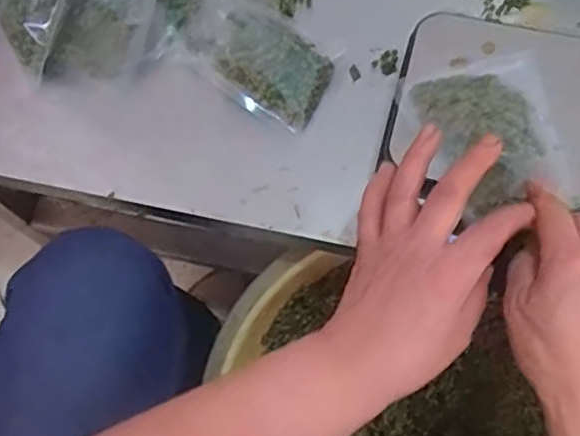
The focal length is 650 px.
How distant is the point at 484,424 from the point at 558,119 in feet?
1.067

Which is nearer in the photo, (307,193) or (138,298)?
(138,298)

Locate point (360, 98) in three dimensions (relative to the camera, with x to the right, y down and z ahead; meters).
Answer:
(0.060, -0.102, 0.558)

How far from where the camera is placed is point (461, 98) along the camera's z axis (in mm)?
464

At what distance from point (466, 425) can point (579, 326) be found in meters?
0.319

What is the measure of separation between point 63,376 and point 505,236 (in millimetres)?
291

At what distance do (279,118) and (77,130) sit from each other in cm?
17.6

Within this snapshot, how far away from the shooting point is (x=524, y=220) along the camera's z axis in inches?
15.73

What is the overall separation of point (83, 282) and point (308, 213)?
0.178 metres

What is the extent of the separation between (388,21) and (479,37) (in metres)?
0.105

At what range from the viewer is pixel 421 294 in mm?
365

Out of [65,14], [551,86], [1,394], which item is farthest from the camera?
[65,14]

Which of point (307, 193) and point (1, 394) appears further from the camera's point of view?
point (307, 193)

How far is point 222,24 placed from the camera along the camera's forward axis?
554 mm

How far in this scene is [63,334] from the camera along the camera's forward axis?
0.433m

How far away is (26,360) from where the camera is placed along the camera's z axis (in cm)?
43.3

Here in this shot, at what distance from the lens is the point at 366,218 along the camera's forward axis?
41.7 cm

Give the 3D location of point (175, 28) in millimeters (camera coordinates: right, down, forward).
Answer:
(-103, -171, 582)

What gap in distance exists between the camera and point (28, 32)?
0.543 metres

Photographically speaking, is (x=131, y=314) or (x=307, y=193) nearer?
(x=131, y=314)

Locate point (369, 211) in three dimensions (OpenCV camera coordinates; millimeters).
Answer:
(51, -4, 418)

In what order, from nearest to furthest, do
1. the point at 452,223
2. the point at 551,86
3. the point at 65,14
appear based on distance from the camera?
the point at 452,223, the point at 551,86, the point at 65,14

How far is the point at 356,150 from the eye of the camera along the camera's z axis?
53.7 centimetres
